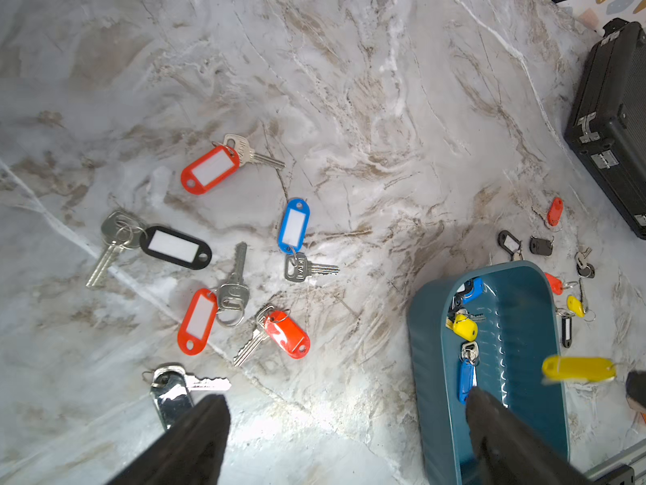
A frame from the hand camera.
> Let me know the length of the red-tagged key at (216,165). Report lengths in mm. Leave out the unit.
48
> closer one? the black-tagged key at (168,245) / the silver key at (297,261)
black-tagged key
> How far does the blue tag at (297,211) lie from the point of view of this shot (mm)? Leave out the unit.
246
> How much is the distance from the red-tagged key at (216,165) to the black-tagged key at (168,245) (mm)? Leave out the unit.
69
